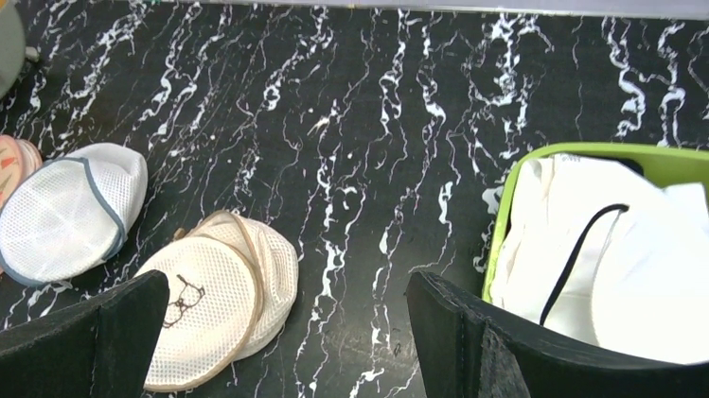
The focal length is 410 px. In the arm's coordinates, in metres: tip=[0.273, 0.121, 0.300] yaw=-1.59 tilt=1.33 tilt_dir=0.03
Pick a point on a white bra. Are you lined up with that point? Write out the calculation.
White bra: at (655, 285)
Where the gripper would land, going straight down: (353, 371)
Offset right in the picture ≈ 0.217 m
Offset up in the picture ≈ 0.032 m
Picture right, in the arm's axes = (cos(yaw), sin(yaw)) = (cos(-1.59), sin(-1.59)) = (-0.019, -1.000)
Picture up, in the arm's axes = (-sin(yaw), cos(yaw)) = (1.000, -0.019)
Move = offset right × picture right + offset up × picture up = 0.217 × (-0.019, -1.000) + 0.032 × (1.000, -0.019) = (0.028, -0.218) m
Goal = tip + move = (0.273, 0.121) + (0.028, -0.218) = (0.301, -0.097) m
Distance to move = √(0.028² + (-0.218)²) = 0.220 m
Lined up (within 0.02 m)? 0.220 ≥ 0.02, so no
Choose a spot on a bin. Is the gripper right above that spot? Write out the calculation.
Bin: at (674, 164)
Where the gripper would land, going straight down: (353, 371)
Offset right in the picture ≈ 0.299 m
Offset up in the picture ≈ 0.154 m
Picture right, in the arm's axes = (cos(yaw), sin(yaw)) = (cos(-1.59), sin(-1.59)) = (-0.019, -1.000)
Picture up, in the arm's axes = (-sin(yaw), cos(yaw)) = (1.000, -0.019)
Move = offset right × picture right + offset up × picture up = 0.299 × (-0.019, -1.000) + 0.154 × (1.000, -0.019) = (0.148, -0.302) m
Goal = tip + move = (0.273, 0.121) + (0.148, -0.302) = (0.421, -0.181) m
Distance to move = √(0.148² + (-0.302)²) = 0.336 m
Lined up (within 0.02 m)? 0.336 ≥ 0.02, so no
